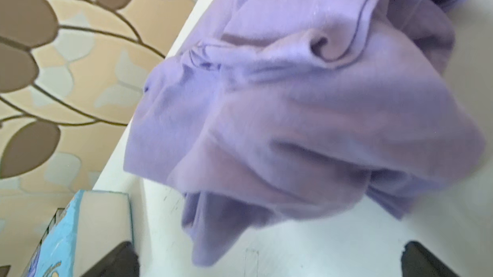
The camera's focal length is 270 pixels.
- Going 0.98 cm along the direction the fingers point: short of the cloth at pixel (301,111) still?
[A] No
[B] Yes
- [B] Yes
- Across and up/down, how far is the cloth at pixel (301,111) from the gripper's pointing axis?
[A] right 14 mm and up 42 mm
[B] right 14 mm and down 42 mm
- [A] right 14 mm and up 42 mm
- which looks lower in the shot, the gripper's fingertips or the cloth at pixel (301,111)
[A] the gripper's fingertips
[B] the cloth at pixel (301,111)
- [A] the gripper's fingertips
